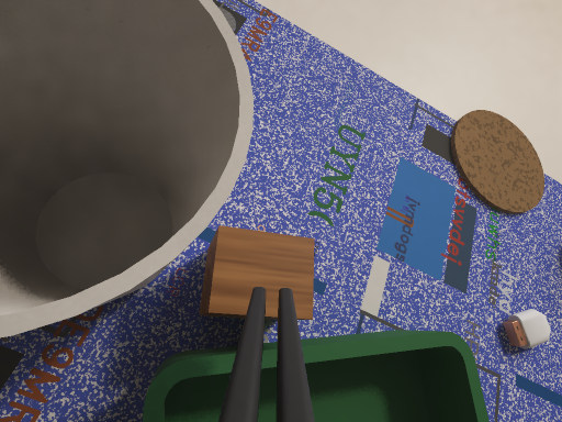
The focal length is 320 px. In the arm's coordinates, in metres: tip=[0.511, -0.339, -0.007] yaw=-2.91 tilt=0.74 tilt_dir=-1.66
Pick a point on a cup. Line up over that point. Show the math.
Cup: at (111, 146)
Where the gripper would land if lowered vertically: (260, 304)
Gap right in the picture ≈ -0.065 m
Gap up in the picture ≈ 0.064 m
Picture right, in the arm's axes = (cos(yaw), sin(yaw)) = (cos(-2.91), sin(-2.91)) = (-0.973, -0.230)
Picture up, in the arm's axes = (-sin(yaw), cos(yaw)) = (0.230, -0.973)
Move = gap right * picture right + gap up * picture up = -0.065 * (-0.973, -0.230) + 0.064 * (0.230, -0.973) = (0.078, -0.047) m
Target = tip + move = (0.511, -0.339) + (0.078, -0.047) = (0.589, -0.386) m
Length of the move = sqrt(0.078^2 + (-0.047)^2) = 0.091 m
Lined up before moving (within 0.02 m)? 0.091 >= 0.02, so no
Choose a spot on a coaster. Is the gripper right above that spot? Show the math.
Coaster: at (497, 162)
Where the gripper would land if lowered vertically: (260, 304)
Gap right in the picture ≈ 0.192 m
Gap up in the picture ≈ 0.117 m
Picture right, in the arm's axes = (cos(yaw), sin(yaw)) = (cos(-2.91), sin(-2.91)) = (-0.973, -0.230)
Picture up, in the arm's axes = (-sin(yaw), cos(yaw)) = (0.230, -0.973)
Move = gap right * picture right + gap up * picture up = 0.192 * (-0.973, -0.230) + 0.117 * (0.230, -0.973) = (-0.160, -0.158) m
Target = tip + move = (0.511, -0.339) + (-0.160, -0.158) = (0.351, -0.497) m
Length of the move = sqrt((-0.160)^2 + (-0.158)^2) = 0.225 m
Lined up (within 0.02 m)? 0.225 >= 0.02, so no
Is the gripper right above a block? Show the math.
Block: at (257, 267)
Where the gripper would land if lowered vertically: (260, 304)
Gap right in the picture ≈ -0.002 m
Gap up in the picture ≈ 0.013 m
Picture right, in the arm's axes = (cos(yaw), sin(yaw)) = (cos(-2.91), sin(-2.91)) = (-0.973, -0.230)
Picture up, in the arm's axes = (-sin(yaw), cos(yaw)) = (0.230, -0.973)
Move = gap right * picture right + gap up * picture up = -0.002 * (-0.973, -0.230) + 0.013 * (0.230, -0.973) = (0.005, -0.012) m
Target = tip + move = (0.511, -0.339) + (0.005, -0.012) = (0.516, -0.351) m
Length of the move = sqrt(0.005^2 + (-0.012)^2) = 0.013 m
Lined up (within 0.02 m)? 0.013 < 0.02, so yes
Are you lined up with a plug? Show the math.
Plug: at (527, 329)
Where the gripper would land if lowered vertically: (260, 304)
Gap right in the picture ≈ 0.179 m
Gap up in the picture ≈ -0.004 m
Picture right, in the arm's axes = (cos(yaw), sin(yaw)) = (cos(-2.91), sin(-2.91)) = (-0.973, -0.230)
Picture up, in the arm's axes = (-sin(yaw), cos(yaw)) = (0.230, -0.973)
Move = gap right * picture right + gap up * picture up = 0.179 * (-0.973, -0.230) + (-0.004) * (0.230, -0.973) = (-0.175, -0.037) m
Target = tip + move = (0.511, -0.339) + (-0.175, -0.037) = (0.336, -0.376) m
Length of the move = sqrt((-0.175)^2 + (-0.037)^2) = 0.179 m
Lined up (within 0.02 m)? 0.179 >= 0.02, so no
